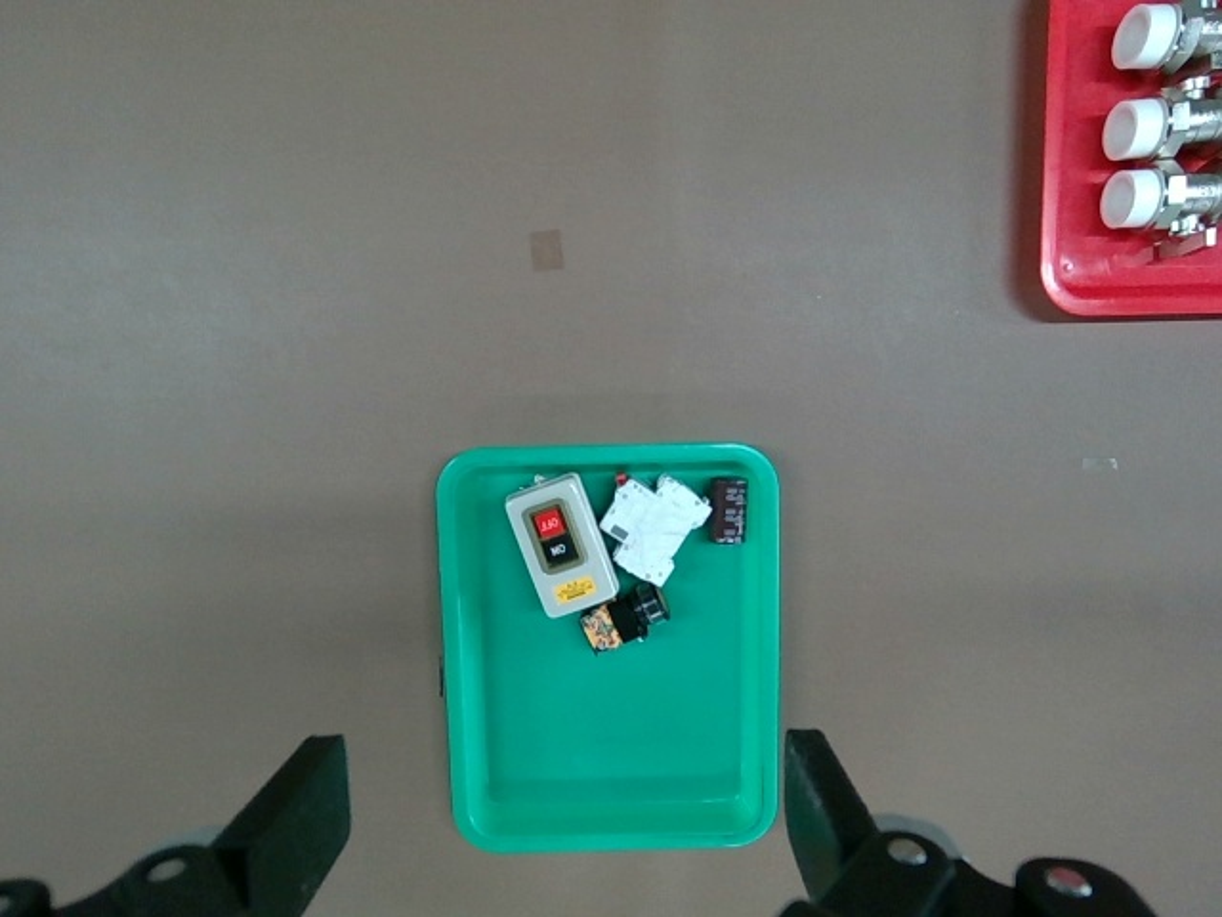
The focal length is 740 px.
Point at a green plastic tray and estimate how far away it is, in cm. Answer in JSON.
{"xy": [638, 746], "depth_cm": 62.1}
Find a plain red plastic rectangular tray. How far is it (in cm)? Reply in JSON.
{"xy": [1100, 276], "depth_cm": 57.6}
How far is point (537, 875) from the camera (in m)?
0.638
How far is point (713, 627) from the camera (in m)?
0.609
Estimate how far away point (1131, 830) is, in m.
0.637
